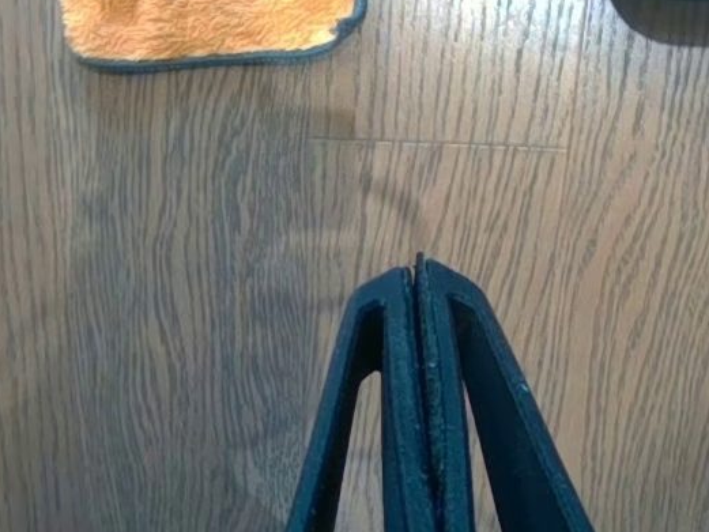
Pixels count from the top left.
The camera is 432 millimeters above the floor.
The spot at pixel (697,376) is 0 millimeters above the floor.
